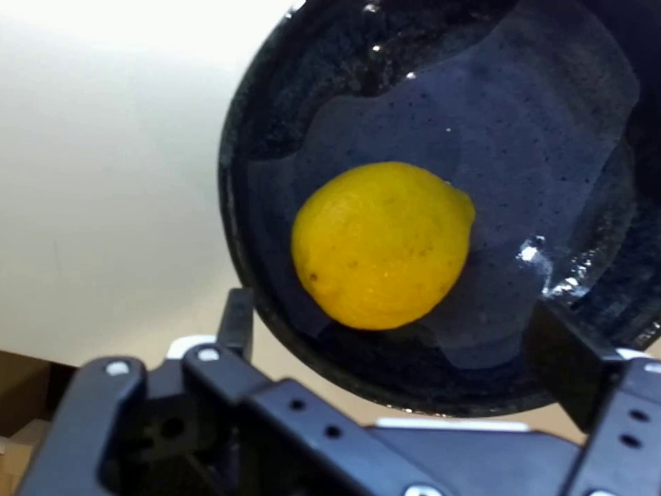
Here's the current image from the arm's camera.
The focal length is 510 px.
Q: Looking at the picture, what's the actual width of the lemon? Answer in mm.
A: 65 mm
Q: What distance is the lemon from the camera at? Answer in mm.
A: 184 mm
Q: For the log: distance between the lemon at (383, 245) and the bowl at (553, 139)? Answer in mm.
A: 106 mm
Q: Report the depth value at the bowl. Answer in mm.
A: 229 mm
